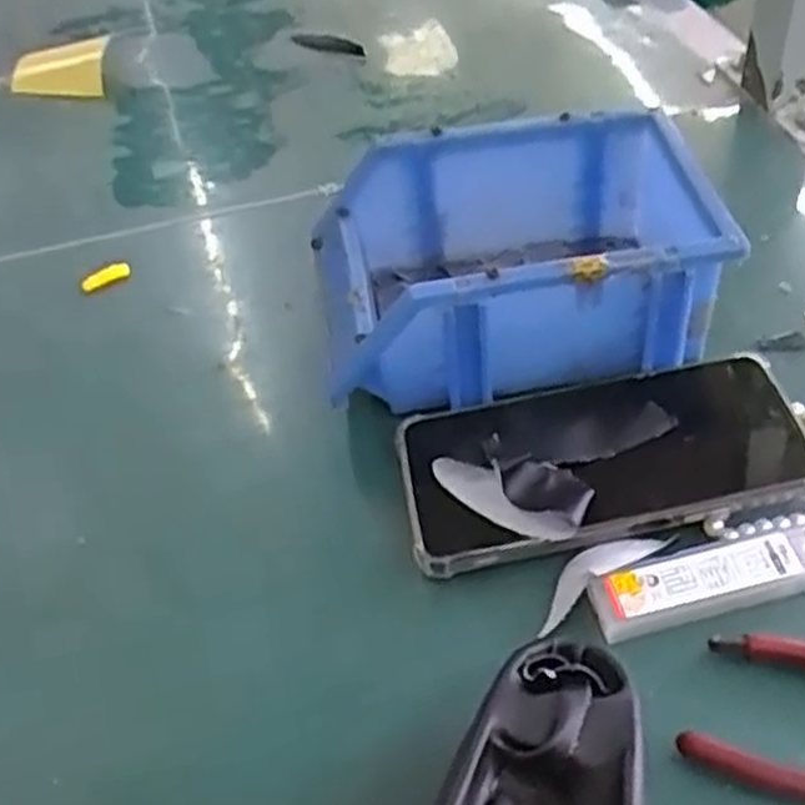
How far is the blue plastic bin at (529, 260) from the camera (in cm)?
43.7
